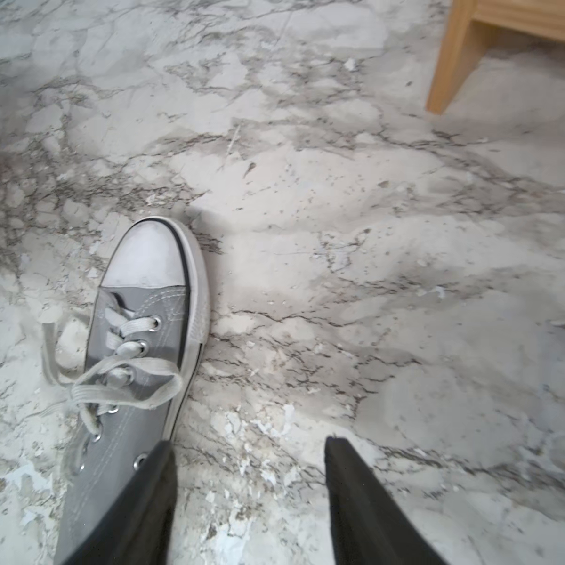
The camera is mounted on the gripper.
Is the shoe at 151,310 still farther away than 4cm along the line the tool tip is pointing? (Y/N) Y.
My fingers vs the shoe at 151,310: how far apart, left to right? About 5.9cm to the left.
